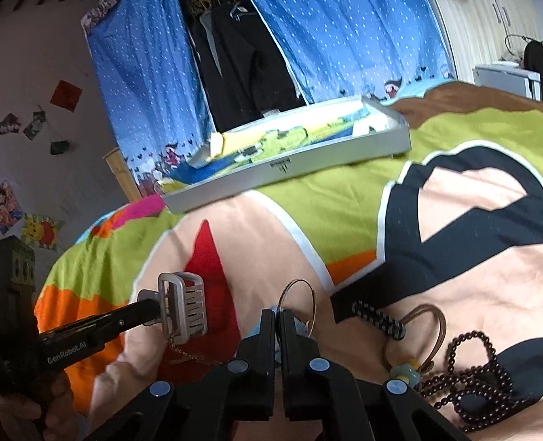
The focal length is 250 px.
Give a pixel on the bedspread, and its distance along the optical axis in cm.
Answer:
[482, 223], 17.0 cm

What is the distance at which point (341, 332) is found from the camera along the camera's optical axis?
196 millimetres

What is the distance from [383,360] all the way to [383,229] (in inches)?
4.76

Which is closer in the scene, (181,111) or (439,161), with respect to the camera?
(439,161)

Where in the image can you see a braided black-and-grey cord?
(381, 320)

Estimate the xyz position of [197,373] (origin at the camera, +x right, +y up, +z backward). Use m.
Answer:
(-0.079, -0.156, -0.214)

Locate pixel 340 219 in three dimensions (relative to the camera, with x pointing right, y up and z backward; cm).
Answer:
(7.1, 0.2, -25.1)

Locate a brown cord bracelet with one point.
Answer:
(425, 332)

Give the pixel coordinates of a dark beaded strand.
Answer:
(478, 380)

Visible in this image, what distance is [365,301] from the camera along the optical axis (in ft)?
0.677

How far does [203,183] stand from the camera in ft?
1.051

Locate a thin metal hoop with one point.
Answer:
(300, 301)

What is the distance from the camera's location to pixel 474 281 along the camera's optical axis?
0.155 m

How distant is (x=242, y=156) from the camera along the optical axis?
450 mm

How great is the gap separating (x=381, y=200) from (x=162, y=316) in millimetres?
232

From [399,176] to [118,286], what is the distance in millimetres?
451

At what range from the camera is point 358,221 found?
0.785 ft

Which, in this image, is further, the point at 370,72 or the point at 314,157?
the point at 370,72

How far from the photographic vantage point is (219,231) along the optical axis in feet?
1.040

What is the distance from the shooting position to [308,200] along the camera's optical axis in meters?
0.284

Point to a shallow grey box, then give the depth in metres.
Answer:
(292, 166), 0.296 metres

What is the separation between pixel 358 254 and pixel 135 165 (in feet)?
4.469

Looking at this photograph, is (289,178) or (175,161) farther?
(175,161)
